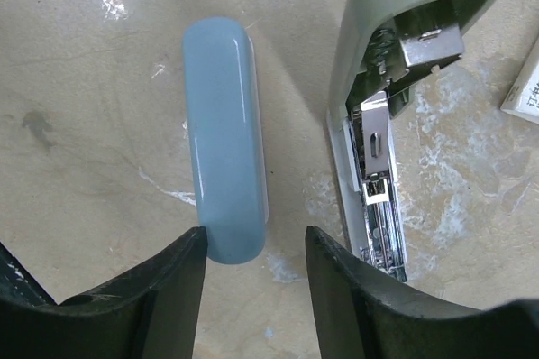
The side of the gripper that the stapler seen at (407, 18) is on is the right.
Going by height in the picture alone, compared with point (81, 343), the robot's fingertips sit higher.
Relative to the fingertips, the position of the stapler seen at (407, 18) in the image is higher.
